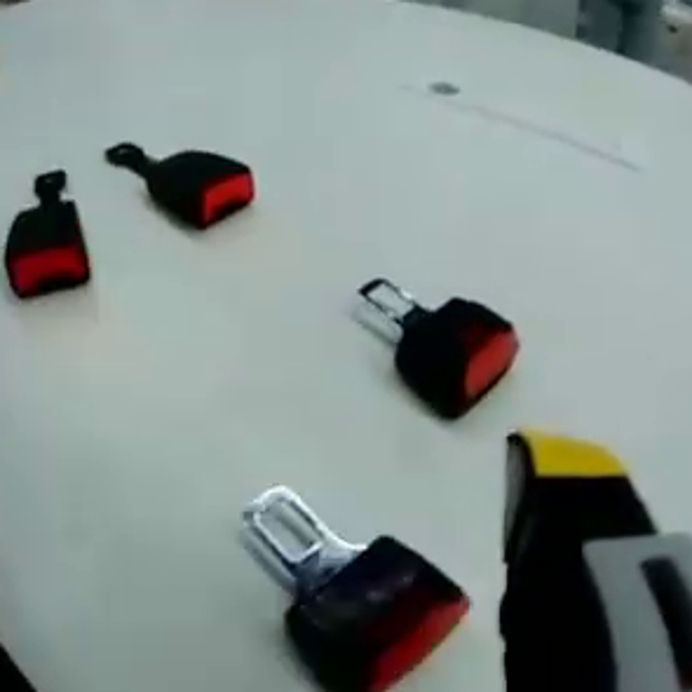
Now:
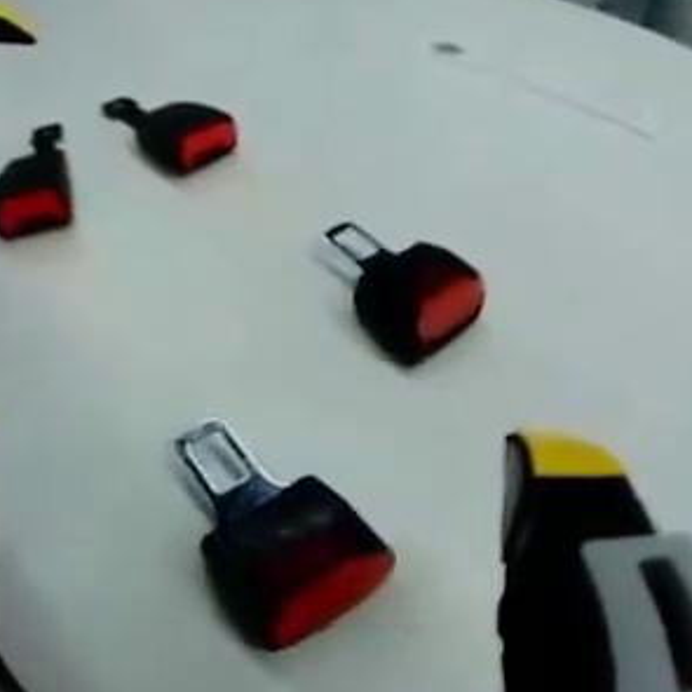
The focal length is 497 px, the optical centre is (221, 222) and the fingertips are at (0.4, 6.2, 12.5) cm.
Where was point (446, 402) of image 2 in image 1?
[489, 451]
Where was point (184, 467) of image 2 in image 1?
[254, 540]
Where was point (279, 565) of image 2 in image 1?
[371, 627]
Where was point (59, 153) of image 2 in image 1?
[70, 206]
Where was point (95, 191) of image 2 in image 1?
[108, 244]
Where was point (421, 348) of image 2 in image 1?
[465, 403]
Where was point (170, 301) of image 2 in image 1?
[205, 363]
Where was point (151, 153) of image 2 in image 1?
[164, 204]
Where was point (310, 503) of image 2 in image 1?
[394, 565]
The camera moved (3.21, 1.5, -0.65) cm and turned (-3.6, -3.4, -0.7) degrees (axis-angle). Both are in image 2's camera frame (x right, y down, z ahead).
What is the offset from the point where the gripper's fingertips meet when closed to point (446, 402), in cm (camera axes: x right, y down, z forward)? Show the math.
In image 1: (489, 451)
Lens distortion: too large to triangulate
Estimated depth ≈ 18.7 cm
Right of the camera ≈ 9.6 cm
Down from the camera ≈ 7.7 cm
Offset = (right, down, depth) - fingertips = (9.6, 7.7, 18.7) - (0.4, 6.2, 12.5) = (9.2, 1.5, 6.2) cm
Between the fingers? no
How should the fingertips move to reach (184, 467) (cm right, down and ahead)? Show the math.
In image 1: (254, 540)
Lens distortion: too large to triangulate
Estimated depth ≈ 17.7 cm
Right of the camera ≈ -1.5 cm
Down from the camera ≈ 9.6 cm
Offset = (right, down, depth) - fingertips = (-1.5, 9.6, 17.7) - (0.4, 6.2, 12.5) = (-1.9, 3.4, 5.2) cm
Between the fingers? no
